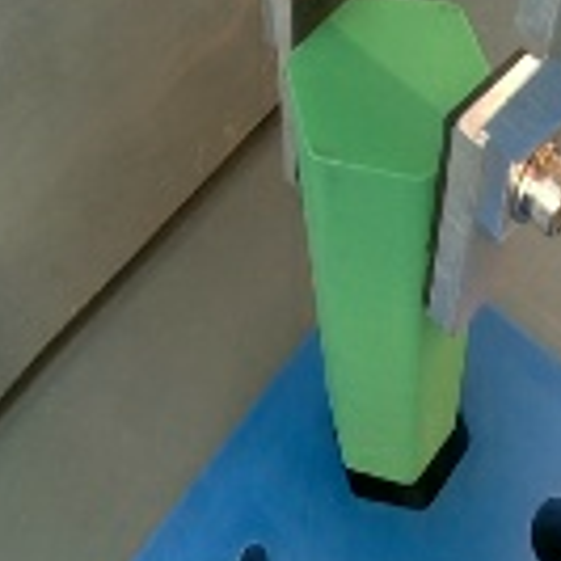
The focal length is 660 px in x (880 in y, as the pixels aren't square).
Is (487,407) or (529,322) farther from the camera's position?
(529,322)

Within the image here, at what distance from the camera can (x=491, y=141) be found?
4.32 inches

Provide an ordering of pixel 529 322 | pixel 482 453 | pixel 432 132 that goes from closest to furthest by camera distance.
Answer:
pixel 432 132, pixel 482 453, pixel 529 322

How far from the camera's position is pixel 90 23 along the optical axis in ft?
1.025

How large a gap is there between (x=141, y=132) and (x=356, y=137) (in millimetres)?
212

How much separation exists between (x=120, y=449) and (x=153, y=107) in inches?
4.80

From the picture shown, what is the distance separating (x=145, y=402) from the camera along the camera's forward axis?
29.0cm

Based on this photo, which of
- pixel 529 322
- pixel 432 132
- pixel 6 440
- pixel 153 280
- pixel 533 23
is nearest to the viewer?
pixel 533 23

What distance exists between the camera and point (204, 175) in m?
0.333

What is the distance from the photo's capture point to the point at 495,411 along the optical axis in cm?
20.3

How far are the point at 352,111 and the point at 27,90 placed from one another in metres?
0.214

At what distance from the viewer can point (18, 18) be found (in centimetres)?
30.1

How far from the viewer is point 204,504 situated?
20.9cm

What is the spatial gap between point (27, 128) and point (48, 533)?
131 mm

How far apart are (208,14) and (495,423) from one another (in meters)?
0.213

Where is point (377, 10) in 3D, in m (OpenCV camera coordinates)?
(0.021, -0.044, 0.147)

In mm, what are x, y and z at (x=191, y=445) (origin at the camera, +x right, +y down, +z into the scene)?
(-36, 52, 277)

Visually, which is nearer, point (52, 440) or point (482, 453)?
point (482, 453)

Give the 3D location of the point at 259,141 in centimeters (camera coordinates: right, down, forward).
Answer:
(-1.0, -5.3, 34.9)

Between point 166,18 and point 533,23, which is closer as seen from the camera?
point 533,23

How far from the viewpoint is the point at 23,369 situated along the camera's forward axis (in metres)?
0.299

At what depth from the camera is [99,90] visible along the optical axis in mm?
314

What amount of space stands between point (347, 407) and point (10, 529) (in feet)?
0.554
